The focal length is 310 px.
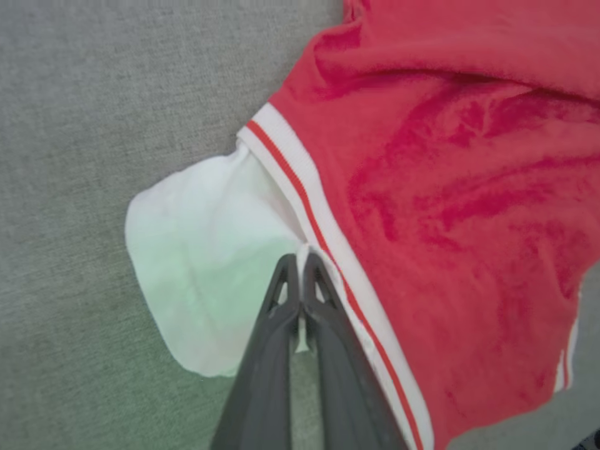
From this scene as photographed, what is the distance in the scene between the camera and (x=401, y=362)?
13.7cm

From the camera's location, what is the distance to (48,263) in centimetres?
11.4

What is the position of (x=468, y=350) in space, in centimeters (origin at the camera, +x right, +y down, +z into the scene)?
(8.1, 6.1, 14.8)

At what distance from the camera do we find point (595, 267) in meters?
0.18

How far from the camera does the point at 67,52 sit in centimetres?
12.1

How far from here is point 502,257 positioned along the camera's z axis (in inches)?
6.15

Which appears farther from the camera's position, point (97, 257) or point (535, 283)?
point (535, 283)

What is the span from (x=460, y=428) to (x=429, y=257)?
0.08m

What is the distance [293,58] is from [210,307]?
12.1 cm

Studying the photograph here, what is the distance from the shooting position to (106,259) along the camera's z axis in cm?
12.0

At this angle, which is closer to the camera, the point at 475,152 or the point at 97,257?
the point at 97,257

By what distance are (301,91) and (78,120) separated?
95mm

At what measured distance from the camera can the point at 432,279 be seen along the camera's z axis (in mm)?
146

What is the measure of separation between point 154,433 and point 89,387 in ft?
0.10

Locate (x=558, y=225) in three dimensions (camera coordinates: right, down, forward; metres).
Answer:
(0.140, 0.000, 0.161)

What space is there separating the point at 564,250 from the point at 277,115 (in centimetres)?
16.8

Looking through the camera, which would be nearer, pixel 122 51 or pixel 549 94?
pixel 122 51

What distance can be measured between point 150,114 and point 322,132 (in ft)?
0.24

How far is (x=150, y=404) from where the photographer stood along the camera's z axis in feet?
0.40

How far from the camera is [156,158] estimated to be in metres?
0.13

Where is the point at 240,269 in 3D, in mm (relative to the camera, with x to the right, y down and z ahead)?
(-24, 18, 125)
